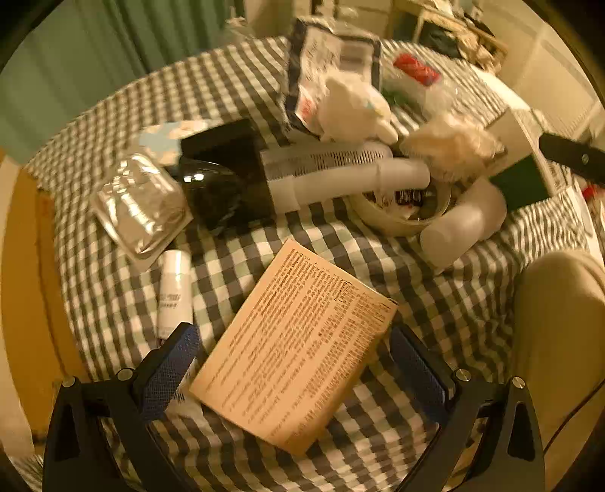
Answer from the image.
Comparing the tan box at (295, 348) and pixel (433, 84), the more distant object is pixel (433, 84).
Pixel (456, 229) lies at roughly 10.9 centimetres from the camera.
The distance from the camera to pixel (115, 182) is 13.2 centimetres.
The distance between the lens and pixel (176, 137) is 14.5 centimetres.
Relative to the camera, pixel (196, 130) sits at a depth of 14.7 centimetres.
